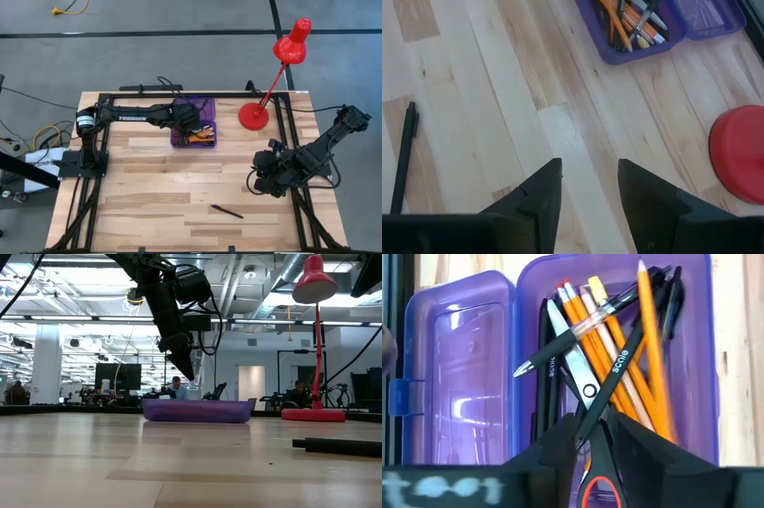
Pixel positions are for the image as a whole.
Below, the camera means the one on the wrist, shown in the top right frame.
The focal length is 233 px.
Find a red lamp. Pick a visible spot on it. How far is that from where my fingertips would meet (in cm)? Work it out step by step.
Where the fingertips would meet: pixel (590, 166), depth ≈ 10.9 cm
Red lamp: pixel (752, 154), depth ≈ 32.2 cm
Ahead = object depth - fingertip depth = 32.2 - 10.9 = 21.3 cm
Right of the fingertips ≈ 24.8 cm
Down from the fingertips ≈ 2.0 cm
Distance = sqrt(ahead^2 + right^2 + down^2) = sqrt(21.3^2 + 24.8^2 + 2.0^2) = 32.8 cm
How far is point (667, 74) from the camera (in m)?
0.361
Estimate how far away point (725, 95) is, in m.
0.369
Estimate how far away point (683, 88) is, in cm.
35.9
